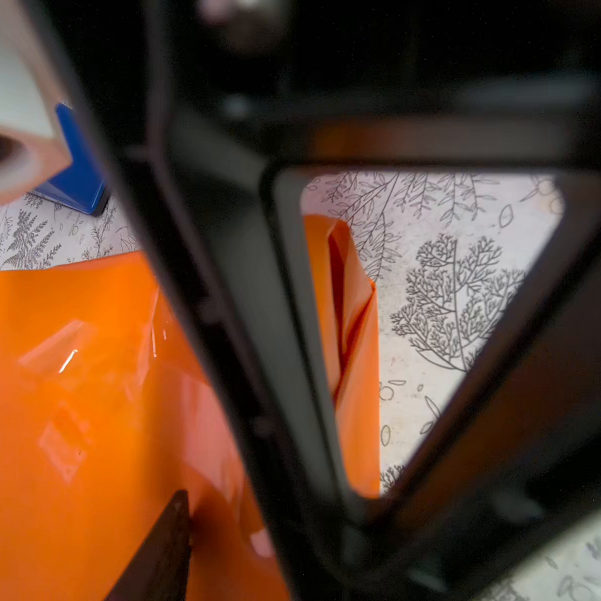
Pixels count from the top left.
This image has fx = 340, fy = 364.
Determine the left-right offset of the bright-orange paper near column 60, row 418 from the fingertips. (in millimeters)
69 mm to the left
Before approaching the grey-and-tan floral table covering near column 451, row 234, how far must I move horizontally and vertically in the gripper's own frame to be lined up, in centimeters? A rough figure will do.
9 cm to the right and 5 cm up
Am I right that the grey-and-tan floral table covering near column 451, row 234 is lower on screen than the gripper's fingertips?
no
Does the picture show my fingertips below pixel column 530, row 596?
no
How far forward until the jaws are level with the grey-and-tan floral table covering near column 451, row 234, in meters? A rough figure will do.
0.09 m
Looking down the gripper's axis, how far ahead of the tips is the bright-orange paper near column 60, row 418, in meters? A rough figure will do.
0.03 m
